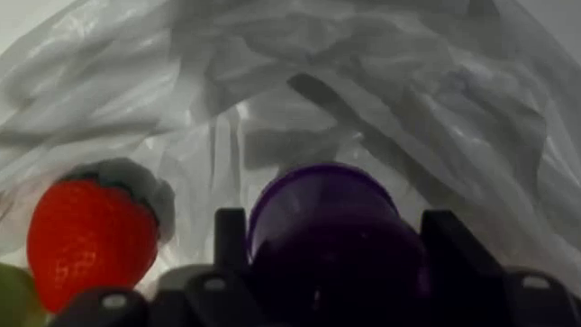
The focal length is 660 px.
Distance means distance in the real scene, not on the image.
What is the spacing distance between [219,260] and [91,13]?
105 millimetres

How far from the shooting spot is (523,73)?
19.7cm

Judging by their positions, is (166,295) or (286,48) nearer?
(166,295)

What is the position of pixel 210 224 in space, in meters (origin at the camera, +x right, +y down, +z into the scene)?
(-0.031, 0.023, 0.250)

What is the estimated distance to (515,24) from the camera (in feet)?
0.73

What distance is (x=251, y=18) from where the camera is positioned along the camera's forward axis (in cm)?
17.0

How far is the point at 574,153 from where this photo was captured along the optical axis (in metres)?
0.22

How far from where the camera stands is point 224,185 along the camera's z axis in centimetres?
24.2

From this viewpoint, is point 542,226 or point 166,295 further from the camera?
point 542,226

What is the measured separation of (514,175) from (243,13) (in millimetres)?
91

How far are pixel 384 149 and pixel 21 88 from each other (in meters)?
0.13

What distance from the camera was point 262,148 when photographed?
0.781 ft

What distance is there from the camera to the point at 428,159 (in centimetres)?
20.6

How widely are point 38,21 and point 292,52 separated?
0.09 metres

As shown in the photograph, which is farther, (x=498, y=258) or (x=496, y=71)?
(x=498, y=258)

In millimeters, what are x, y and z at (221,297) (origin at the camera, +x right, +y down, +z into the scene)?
(-13, 25, 120)

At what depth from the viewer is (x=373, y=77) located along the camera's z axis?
0.18 meters

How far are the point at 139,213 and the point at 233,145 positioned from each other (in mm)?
41

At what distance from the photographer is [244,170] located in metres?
0.24

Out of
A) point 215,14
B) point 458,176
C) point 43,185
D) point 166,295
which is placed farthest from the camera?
point 43,185

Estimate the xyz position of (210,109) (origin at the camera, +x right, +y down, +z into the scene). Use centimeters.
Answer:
(-2.3, -1.5, 18.3)

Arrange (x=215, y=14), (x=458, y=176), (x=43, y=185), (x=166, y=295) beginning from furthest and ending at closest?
(x=43, y=185) > (x=458, y=176) > (x=215, y=14) > (x=166, y=295)
